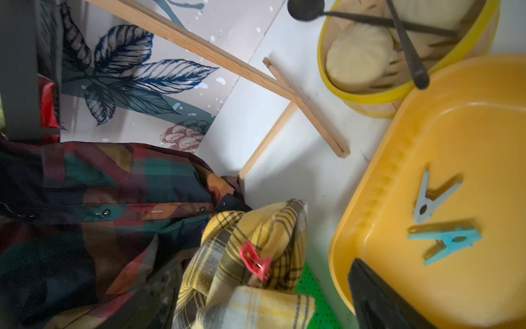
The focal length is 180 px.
distance from fingertips to the pale grey clothespin at x=429, y=208?
a) 203 mm
b) 99 mm
Answer: a
How far ahead of the fingertips, along the approach axis, is the teal clothespin at x=446, y=240?
a) 42 mm
b) 71 mm
Answer: b
Does the teal clothespin at x=446, y=240 sit on the left-hand side of the gripper in this picture?
a) Yes
b) No
Answer: b
